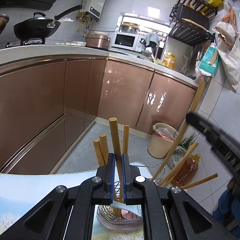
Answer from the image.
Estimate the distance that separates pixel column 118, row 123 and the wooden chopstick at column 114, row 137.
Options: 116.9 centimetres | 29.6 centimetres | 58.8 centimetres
116.9 centimetres
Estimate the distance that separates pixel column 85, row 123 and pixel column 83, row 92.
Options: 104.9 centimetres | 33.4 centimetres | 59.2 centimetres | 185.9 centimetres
33.4 centimetres
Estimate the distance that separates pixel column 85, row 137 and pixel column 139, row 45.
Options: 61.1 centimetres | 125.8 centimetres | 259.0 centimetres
125.8 centimetres
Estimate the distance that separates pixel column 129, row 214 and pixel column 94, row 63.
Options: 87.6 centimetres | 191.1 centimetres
87.6 centimetres
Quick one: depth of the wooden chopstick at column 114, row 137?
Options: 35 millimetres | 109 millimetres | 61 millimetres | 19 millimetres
109 millimetres
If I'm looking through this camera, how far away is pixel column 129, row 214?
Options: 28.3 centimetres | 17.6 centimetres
17.6 centimetres
